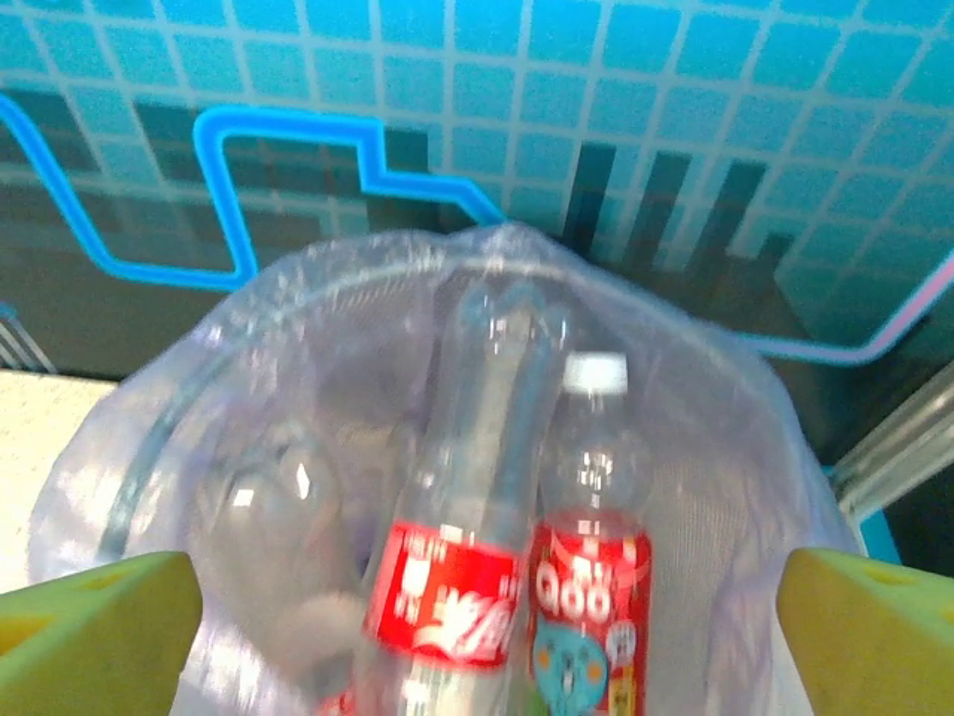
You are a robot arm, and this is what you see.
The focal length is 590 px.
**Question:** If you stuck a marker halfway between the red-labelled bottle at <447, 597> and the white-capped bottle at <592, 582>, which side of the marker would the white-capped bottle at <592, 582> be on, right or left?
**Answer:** right

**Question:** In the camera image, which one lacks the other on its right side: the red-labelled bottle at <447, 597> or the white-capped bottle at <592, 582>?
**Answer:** the white-capped bottle

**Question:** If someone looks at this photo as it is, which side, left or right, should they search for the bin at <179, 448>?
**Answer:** left

